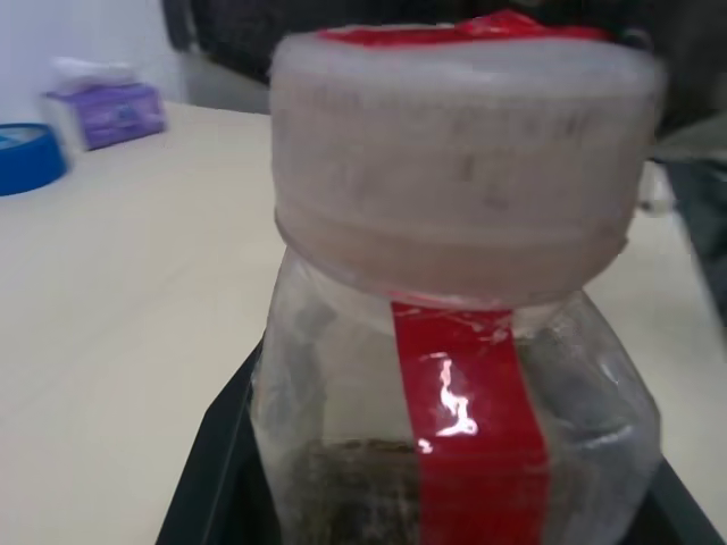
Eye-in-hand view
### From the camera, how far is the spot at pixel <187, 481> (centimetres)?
5.9cm.

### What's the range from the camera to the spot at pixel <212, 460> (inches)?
2.4in.

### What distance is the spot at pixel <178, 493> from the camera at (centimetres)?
5.8cm.

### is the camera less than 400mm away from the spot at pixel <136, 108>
No.

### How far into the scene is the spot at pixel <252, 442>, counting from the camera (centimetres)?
6.4cm.

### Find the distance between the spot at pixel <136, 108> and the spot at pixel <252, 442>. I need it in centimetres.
72.3cm.

